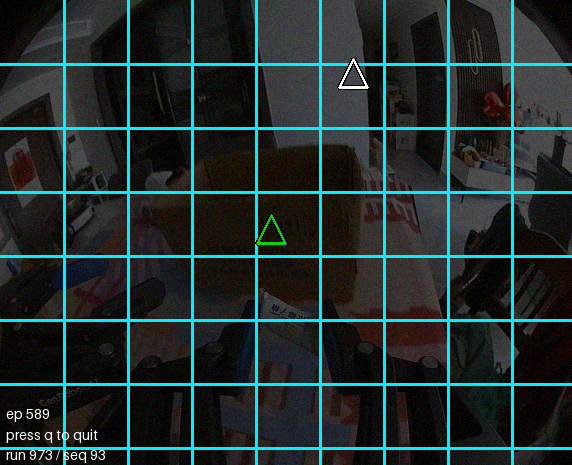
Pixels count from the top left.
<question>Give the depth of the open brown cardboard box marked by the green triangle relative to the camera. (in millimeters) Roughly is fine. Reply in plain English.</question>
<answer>199 mm from the camera.</answer>
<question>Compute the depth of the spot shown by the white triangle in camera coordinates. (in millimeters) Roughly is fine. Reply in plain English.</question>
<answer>The spot shown by the white triangle sits about 932 mm away.</answer>
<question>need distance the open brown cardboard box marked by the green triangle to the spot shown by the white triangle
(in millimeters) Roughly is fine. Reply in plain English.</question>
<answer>Roughly 1270 mm in a straight line.</answer>
